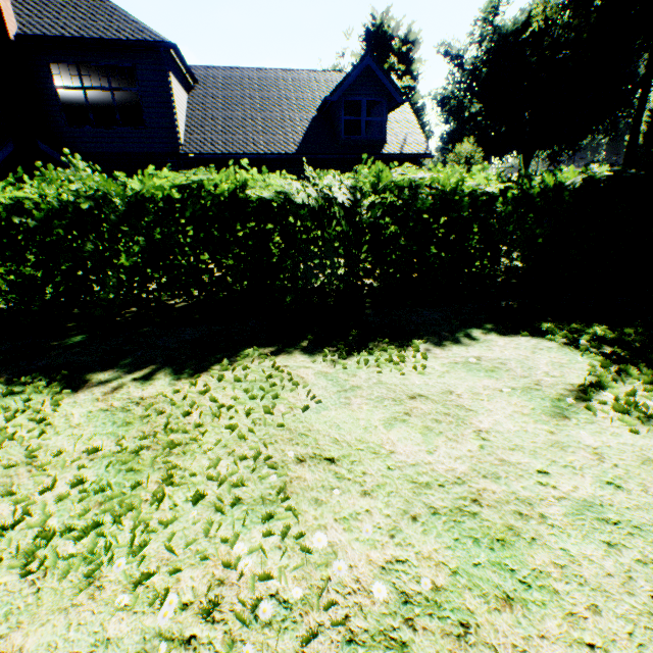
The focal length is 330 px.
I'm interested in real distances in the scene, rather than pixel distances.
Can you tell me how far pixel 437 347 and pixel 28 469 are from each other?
4.52m

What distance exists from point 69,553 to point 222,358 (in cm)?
245

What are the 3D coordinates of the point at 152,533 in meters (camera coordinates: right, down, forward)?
(-1.17, 1.39, 2.20)

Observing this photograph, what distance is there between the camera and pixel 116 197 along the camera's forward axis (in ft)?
16.1

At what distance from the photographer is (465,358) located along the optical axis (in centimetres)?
416

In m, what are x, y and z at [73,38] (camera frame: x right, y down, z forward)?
(-8.58, -9.79, 11.09)

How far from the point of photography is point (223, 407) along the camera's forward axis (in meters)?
3.36

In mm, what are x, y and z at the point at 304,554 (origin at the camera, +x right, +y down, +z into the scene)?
(-131, 1363, 1952)

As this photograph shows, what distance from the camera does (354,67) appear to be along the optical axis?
12.7m

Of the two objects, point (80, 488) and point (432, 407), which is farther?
point (432, 407)

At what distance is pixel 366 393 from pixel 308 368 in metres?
0.85

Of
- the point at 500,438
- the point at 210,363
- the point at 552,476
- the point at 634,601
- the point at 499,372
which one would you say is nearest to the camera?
the point at 634,601

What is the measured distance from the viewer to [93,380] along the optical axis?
12.9ft

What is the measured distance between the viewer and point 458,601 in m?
1.74

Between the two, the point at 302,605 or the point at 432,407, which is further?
the point at 432,407

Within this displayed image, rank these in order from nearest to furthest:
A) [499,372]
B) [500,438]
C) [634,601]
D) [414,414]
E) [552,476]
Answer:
1. [634,601]
2. [552,476]
3. [500,438]
4. [414,414]
5. [499,372]

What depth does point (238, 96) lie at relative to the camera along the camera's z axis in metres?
15.2

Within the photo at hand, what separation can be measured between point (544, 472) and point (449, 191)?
183 inches

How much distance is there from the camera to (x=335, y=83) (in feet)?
54.6

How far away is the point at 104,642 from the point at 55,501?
1294 mm

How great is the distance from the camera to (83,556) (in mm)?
2078

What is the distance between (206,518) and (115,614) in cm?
60

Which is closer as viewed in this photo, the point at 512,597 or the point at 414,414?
the point at 512,597
